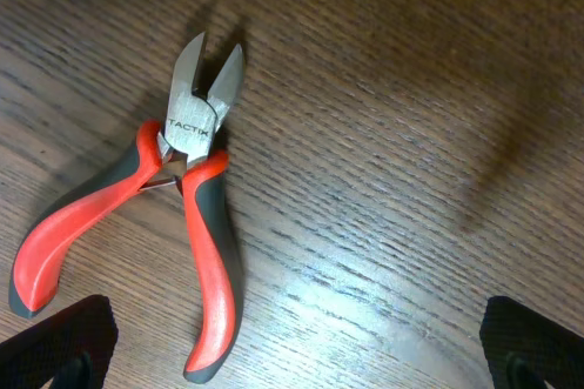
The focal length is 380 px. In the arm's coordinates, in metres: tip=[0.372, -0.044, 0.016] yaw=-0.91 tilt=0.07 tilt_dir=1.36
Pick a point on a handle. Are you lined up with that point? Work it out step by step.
Handle: pixel (107, 189)
Spot straight below the gripper: (299, 256)
Gap right in the picture: about -0.052 m
Gap up in the picture: about 0.026 m
Picture right, in the arm's axes = (cos(yaw), sin(yaw)) = (cos(-0.91), sin(-0.91)) = (0.614, -0.790)
Picture up, in the arm's axes = (-sin(yaw), cos(yaw)) = (0.790, 0.614)
Move = gap right * picture right + gap up * picture up = -0.052 * (0.614, -0.790) + 0.026 * (0.790, 0.614) = (-0.011, 0.057) m
New position = tip + move = (0.372, -0.044) + (-0.011, 0.057) = (0.361, 0.013) m
Length of the move = sqrt((-0.011)^2 + 0.057^2) = 0.058 m
Lined up (within 0.02 m)? 0.058 >= 0.02, so no
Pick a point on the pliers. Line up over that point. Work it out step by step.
Pliers: pixel (196, 114)
Spot straight below the gripper: (299, 256)
Gap right in the picture: about -0.026 m
Gap up in the picture: about 0.047 m
Picture right, in the arm's axes = (cos(yaw), sin(yaw)) = (cos(-0.91), sin(-0.91)) = (0.614, -0.790)
Picture up, in the arm's axes = (-sin(yaw), cos(yaw)) = (0.790, 0.614)
Move = gap right * picture right + gap up * picture up = -0.026 * (0.614, -0.790) + 0.047 * (0.790, 0.614) = (0.021, 0.049) m
New position = tip + move = (0.372, -0.044) + (0.021, 0.049) = (0.393, 0.005) m
Length of the move = sqrt(0.021^2 + 0.049^2) = 0.053 m
Lined up to begin with (within 0.02 m)? 0.053 >= 0.02, so no
